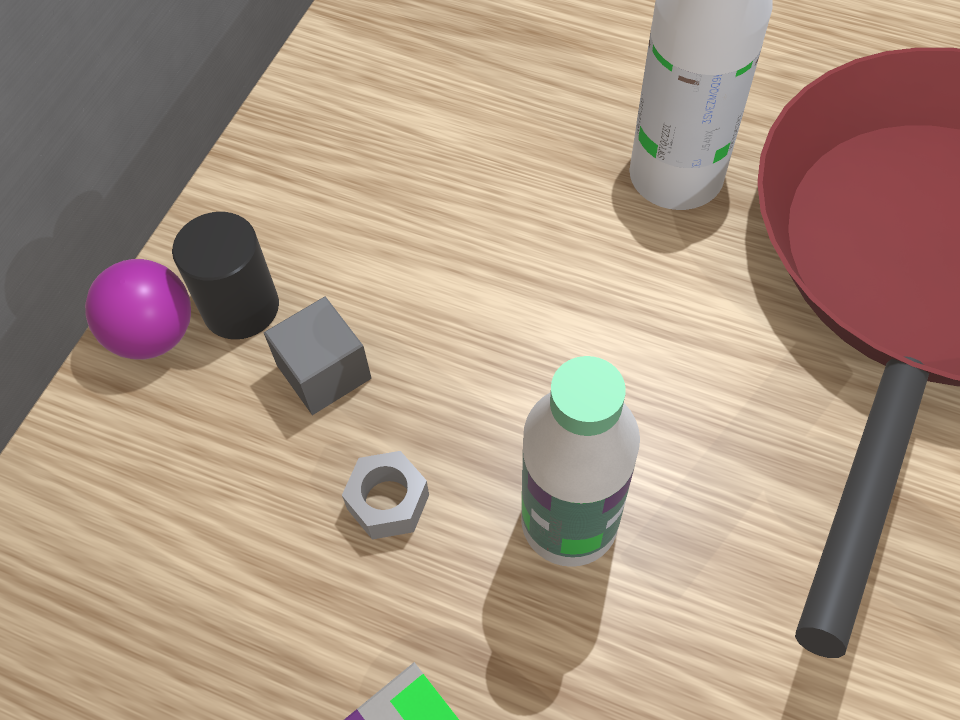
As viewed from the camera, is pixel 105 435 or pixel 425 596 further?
pixel 105 435

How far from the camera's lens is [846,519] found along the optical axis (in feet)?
1.561

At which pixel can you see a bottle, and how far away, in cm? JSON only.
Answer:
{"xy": [578, 463], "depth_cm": 43.3}

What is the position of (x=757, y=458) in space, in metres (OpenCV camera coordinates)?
(0.150, 0.053, 0.559)

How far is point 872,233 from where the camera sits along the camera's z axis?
2.050 feet

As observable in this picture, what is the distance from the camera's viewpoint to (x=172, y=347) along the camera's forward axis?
585 mm

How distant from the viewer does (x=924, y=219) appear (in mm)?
629

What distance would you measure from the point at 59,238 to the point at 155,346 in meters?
0.192

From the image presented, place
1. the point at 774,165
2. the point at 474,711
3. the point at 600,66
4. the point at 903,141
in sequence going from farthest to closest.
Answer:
the point at 600,66 → the point at 903,141 → the point at 774,165 → the point at 474,711

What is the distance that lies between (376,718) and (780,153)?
17.52 inches

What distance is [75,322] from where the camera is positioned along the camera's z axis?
29.82 inches

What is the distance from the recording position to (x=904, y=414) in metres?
0.514

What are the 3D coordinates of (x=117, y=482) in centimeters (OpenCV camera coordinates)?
(-19.7, 6.7, 56.2)

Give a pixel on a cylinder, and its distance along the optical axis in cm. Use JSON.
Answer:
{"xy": [226, 274], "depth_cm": 55.0}

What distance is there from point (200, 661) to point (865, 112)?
51.2 centimetres

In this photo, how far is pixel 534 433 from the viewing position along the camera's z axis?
1.459 feet

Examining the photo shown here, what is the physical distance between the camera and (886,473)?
1.612ft

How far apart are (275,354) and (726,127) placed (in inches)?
11.15
